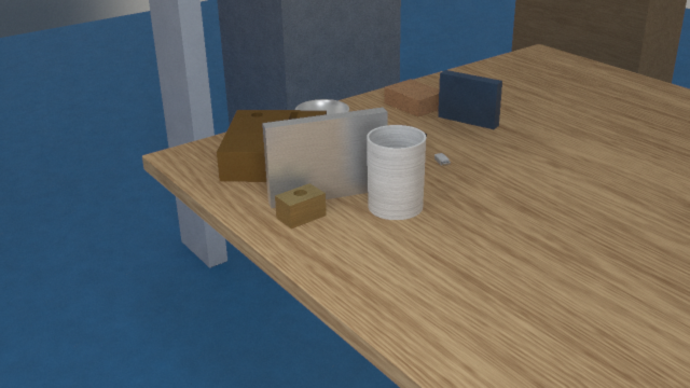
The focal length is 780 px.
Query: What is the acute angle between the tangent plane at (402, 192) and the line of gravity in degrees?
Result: 1°
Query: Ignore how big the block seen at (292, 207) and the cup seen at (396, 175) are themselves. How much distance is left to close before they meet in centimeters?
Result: 6.7 cm
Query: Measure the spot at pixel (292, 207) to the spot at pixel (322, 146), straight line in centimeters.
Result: 11.4 cm
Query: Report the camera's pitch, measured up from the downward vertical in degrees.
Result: 62°
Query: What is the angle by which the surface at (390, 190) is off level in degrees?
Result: 89°
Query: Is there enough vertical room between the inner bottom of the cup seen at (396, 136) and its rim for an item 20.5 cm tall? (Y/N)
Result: N
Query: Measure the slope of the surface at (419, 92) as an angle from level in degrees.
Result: 0°
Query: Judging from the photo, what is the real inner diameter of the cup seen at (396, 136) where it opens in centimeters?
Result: 8.2 cm
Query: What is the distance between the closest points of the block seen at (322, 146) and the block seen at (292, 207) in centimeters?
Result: 1.1 cm
